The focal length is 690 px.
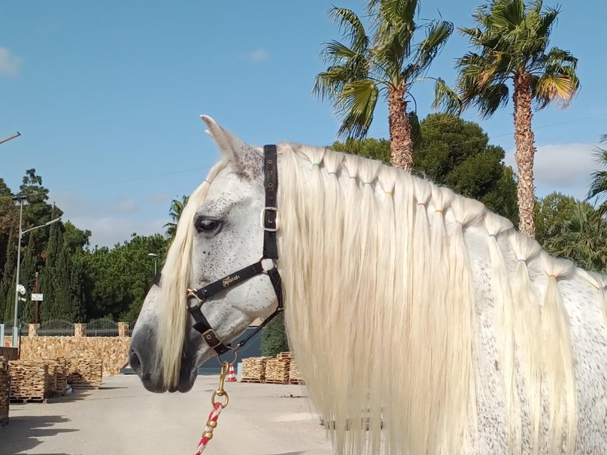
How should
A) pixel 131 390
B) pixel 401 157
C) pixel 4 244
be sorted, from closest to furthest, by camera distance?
pixel 401 157 → pixel 131 390 → pixel 4 244

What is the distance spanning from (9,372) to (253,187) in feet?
48.2

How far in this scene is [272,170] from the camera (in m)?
2.01

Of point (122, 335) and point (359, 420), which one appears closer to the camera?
point (359, 420)

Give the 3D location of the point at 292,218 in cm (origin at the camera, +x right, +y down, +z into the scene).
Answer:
(-3, -3, 200)

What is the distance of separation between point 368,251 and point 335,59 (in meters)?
11.7

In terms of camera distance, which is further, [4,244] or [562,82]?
[4,244]

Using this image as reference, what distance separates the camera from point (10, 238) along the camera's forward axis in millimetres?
41831

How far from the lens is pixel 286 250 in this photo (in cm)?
200

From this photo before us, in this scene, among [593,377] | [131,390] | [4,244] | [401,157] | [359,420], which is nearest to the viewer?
[593,377]

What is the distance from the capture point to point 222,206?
2.03 m

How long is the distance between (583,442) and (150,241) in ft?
173

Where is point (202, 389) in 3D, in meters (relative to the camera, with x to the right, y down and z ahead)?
(-3.08, 4.97, 21.04)

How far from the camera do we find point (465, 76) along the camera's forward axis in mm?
13606

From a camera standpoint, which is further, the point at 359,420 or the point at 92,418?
the point at 92,418

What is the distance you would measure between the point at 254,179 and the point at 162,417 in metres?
13.4

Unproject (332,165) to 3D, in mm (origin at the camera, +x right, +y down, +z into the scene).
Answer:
(88, -182, 2044)

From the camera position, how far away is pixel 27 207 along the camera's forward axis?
5397 cm

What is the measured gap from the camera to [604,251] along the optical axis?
3011 cm

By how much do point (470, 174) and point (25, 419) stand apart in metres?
18.5

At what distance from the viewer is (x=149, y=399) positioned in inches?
728

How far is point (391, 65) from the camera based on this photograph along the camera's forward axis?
12.5 m

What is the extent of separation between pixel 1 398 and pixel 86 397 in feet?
22.4
